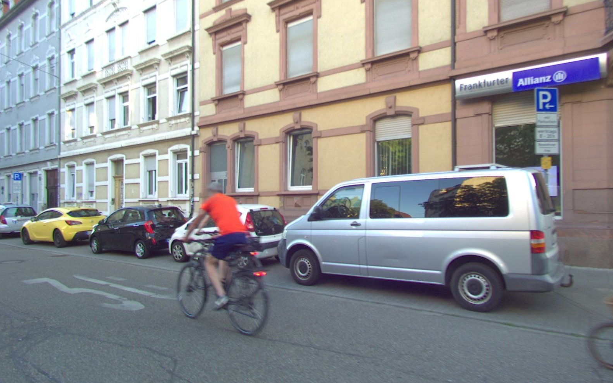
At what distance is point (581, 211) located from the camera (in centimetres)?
831

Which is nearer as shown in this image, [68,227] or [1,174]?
[68,227]

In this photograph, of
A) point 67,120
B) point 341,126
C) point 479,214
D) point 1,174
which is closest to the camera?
point 479,214

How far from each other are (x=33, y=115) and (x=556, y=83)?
3088 centimetres

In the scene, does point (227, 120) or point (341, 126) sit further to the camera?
point (227, 120)

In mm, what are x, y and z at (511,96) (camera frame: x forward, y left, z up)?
(9420, -4905, 2206)

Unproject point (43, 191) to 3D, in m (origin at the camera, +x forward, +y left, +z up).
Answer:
(25.56, 17.59, 0.03)

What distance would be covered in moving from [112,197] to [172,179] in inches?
216

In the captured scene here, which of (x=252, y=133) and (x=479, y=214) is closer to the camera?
(x=479, y=214)

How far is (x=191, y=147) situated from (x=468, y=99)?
11.2 m

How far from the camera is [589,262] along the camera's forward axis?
821 cm

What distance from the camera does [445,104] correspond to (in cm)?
1028

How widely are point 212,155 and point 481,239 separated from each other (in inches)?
500

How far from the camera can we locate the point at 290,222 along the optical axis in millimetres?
7463

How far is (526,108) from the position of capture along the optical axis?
9232mm

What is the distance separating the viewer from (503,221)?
520cm

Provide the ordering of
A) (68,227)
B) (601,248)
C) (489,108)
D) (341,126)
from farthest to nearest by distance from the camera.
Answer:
(68,227) → (341,126) → (489,108) → (601,248)

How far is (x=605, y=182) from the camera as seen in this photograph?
817 centimetres

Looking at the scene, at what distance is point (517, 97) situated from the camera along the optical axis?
30.6 feet

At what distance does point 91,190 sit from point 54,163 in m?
4.86

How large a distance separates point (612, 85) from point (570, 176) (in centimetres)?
198

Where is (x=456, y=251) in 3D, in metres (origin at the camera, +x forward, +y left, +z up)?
(5.46, -2.09, -0.81)

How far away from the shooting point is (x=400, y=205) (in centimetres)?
604
